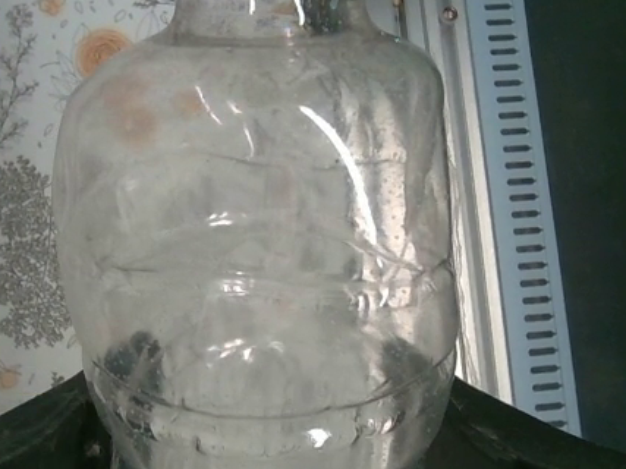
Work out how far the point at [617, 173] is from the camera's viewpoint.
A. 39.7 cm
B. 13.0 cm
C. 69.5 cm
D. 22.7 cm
A

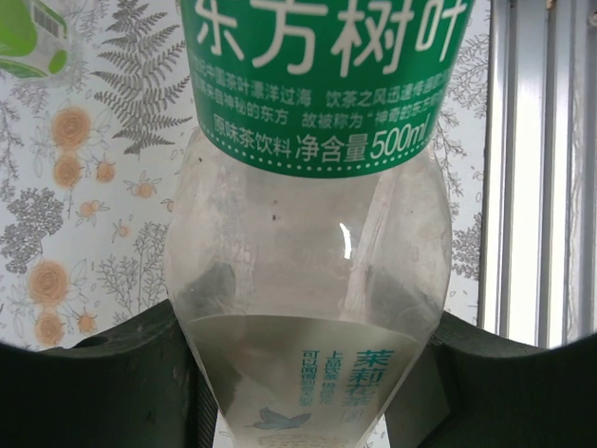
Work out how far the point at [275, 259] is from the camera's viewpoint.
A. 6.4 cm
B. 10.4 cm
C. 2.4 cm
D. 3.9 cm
A

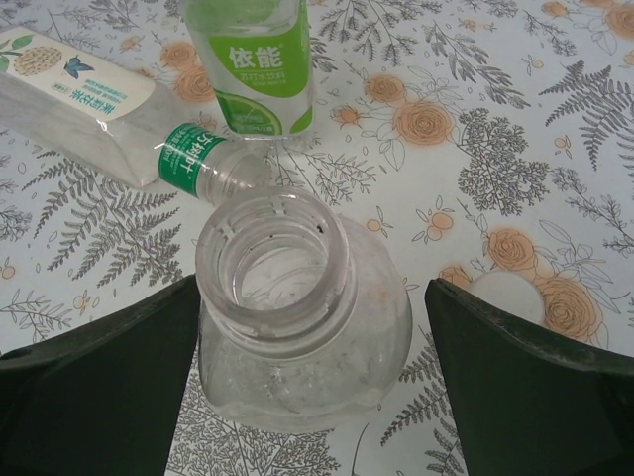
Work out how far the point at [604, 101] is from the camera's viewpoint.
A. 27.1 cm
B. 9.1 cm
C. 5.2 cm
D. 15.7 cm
A

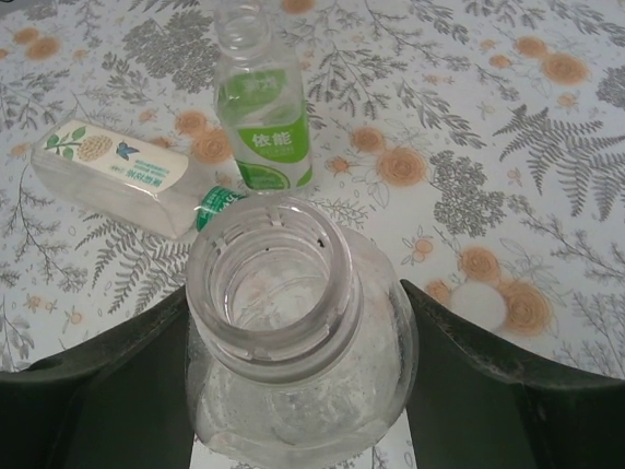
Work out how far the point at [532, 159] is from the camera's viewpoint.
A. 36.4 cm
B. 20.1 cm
A

